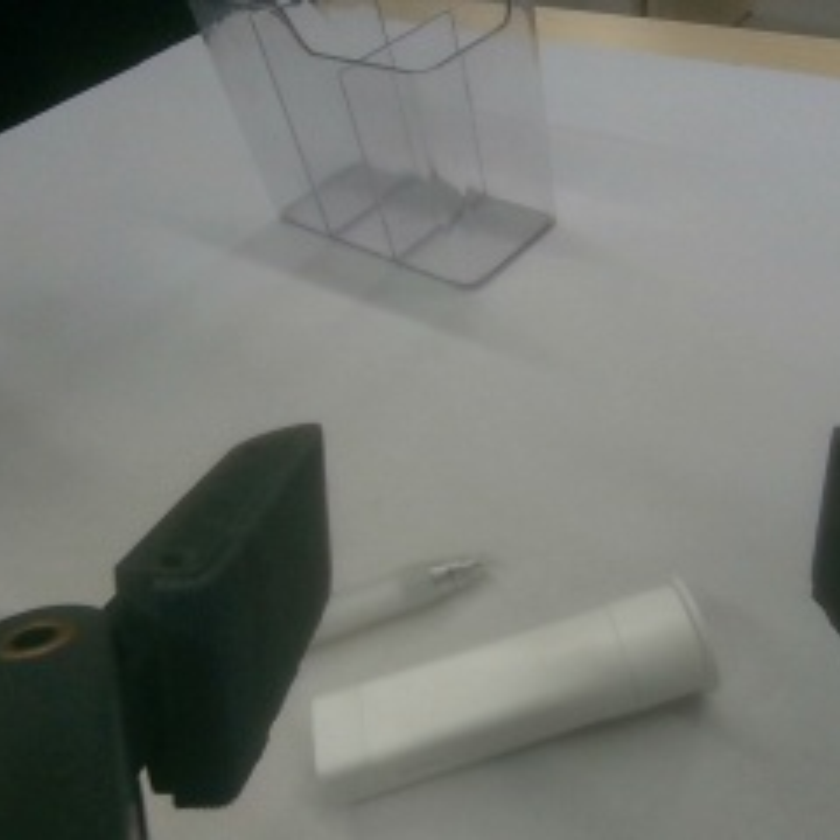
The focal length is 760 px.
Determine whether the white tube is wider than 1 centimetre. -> Yes.
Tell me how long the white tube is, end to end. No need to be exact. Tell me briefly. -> At its longest, the white tube measures roughly 9 centimetres.
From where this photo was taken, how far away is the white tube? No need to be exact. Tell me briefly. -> From the lens, the white tube is about 16 centimetres away.
